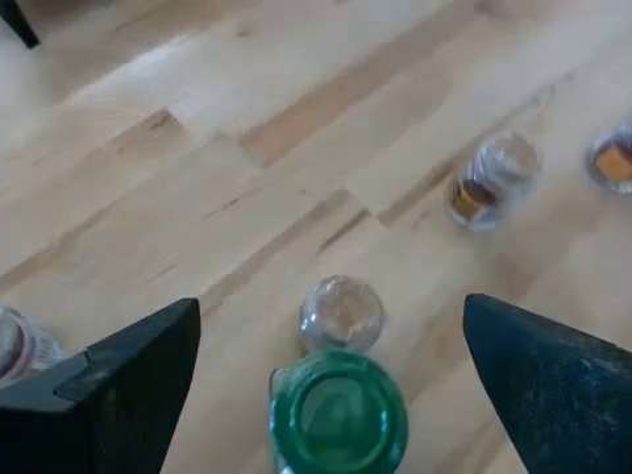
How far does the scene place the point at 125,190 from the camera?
10.92 inches

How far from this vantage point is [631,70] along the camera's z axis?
38.0 cm

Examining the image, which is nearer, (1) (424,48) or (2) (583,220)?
(2) (583,220)

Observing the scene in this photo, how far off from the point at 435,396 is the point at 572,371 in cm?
19.1

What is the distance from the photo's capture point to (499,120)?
0.340 metres

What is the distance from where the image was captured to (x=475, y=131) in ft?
1.091

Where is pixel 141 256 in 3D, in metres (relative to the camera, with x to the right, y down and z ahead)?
(-0.110, 0.012, 0.260)

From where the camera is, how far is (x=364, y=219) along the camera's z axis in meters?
0.290

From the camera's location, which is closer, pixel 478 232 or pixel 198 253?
pixel 198 253

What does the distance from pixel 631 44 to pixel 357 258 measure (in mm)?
333

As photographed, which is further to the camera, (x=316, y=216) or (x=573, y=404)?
(x=316, y=216)

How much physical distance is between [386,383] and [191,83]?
0.883 ft

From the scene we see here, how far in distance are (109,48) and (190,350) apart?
31.7 cm

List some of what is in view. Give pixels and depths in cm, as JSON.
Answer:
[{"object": "green-lidded spice jar", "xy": [336, 408], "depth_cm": 13.9}]

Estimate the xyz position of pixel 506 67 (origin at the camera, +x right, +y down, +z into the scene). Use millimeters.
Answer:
(157, -141, 364)

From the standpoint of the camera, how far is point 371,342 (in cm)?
20.7

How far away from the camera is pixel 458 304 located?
0.897 ft

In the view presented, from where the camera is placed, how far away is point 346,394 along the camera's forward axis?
0.463 feet
